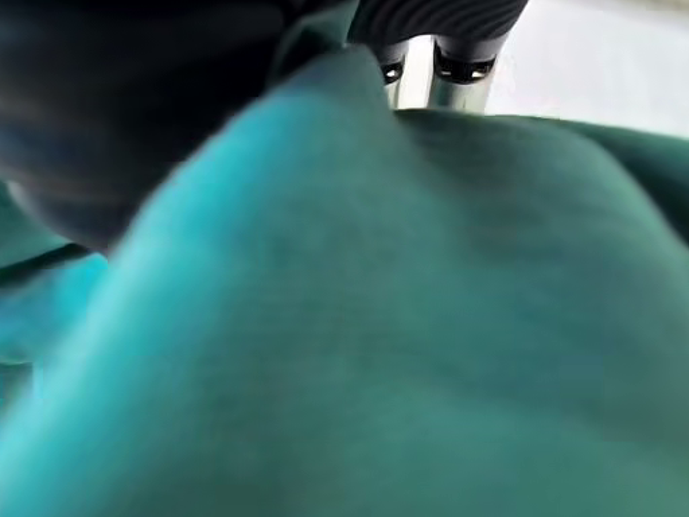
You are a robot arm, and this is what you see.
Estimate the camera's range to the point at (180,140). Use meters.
About 0.08 meters.
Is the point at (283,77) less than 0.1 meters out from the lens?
Yes.
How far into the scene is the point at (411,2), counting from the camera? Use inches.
About 3 inches.
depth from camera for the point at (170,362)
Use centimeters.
About 4 centimeters.
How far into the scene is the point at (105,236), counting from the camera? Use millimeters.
About 88 millimeters.
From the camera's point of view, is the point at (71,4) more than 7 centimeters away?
No.
